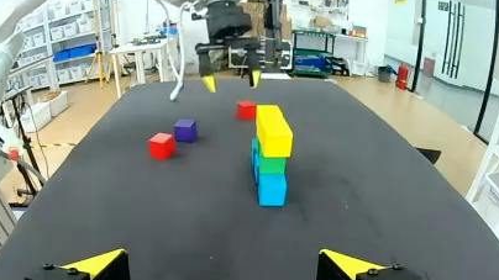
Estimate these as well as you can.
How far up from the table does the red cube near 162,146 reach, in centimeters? 2.8 centimeters
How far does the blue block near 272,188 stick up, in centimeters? 3.4 centimeters
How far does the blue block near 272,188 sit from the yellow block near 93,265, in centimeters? 24.5 centimeters
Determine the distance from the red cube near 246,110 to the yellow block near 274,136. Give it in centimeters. 26.0 centimeters
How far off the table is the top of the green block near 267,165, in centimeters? 5.2 centimeters
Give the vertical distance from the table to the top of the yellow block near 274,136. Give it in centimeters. 8.8 centimeters
